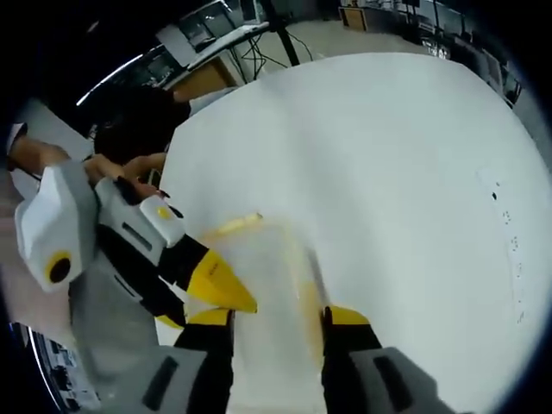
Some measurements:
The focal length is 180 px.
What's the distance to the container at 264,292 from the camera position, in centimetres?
Approximately 19.1 centimetres.
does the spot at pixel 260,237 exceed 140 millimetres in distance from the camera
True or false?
True.
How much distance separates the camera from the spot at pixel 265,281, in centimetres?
Approximately 19.5 centimetres.
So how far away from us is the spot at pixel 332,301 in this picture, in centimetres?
Approximately 16.5 centimetres.
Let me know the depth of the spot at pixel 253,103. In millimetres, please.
Approximately 330 millimetres.
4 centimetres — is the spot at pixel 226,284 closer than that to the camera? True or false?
False.
